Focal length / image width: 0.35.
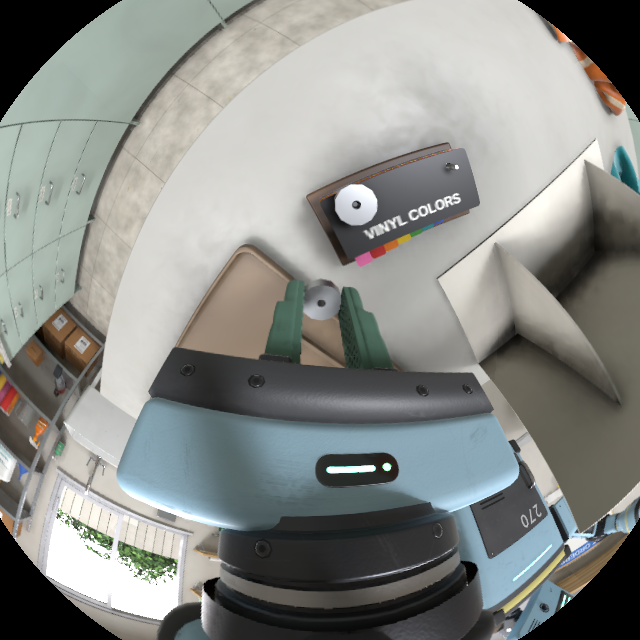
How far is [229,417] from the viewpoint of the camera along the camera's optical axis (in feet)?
0.156

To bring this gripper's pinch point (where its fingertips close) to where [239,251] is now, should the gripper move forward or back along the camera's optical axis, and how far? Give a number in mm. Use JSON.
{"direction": "forward", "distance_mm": 27}

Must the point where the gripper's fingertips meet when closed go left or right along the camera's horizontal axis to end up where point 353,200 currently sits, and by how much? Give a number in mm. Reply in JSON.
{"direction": "right", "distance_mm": 19}

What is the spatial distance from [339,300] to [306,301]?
0.070 ft

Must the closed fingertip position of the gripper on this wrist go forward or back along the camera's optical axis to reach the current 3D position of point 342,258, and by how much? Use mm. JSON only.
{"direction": "forward", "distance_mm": 39}

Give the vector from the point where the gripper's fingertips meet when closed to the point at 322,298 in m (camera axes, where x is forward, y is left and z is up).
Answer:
(-0.007, -0.001, -0.002)

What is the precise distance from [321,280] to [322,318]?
0.026 metres

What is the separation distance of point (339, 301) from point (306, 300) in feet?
0.070

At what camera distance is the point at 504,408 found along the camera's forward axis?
3.572ft

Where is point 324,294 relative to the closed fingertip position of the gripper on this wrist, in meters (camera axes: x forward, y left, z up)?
(-0.009, -0.002, 0.000)

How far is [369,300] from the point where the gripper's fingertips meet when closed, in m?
0.093

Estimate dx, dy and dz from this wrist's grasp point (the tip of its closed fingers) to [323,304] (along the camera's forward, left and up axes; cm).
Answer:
(-0.1, -0.1, -0.6)

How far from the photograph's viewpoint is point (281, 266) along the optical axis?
206 millimetres

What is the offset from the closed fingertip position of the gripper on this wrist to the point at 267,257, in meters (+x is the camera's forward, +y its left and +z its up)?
(0.040, 0.047, 0.039)

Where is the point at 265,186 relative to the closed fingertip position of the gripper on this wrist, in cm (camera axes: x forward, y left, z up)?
(1.0, 4.6, 9.5)

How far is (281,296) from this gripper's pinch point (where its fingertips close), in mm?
77

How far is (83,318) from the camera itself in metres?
1.201

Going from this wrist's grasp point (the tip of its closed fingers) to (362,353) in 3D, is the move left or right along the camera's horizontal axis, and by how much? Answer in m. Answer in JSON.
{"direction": "right", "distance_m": 0.017}

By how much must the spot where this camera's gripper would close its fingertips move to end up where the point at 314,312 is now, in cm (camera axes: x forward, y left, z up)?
(-0.1, 0.5, -1.1)

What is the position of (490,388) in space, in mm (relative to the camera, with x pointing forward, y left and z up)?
(1256, -1225, -492)
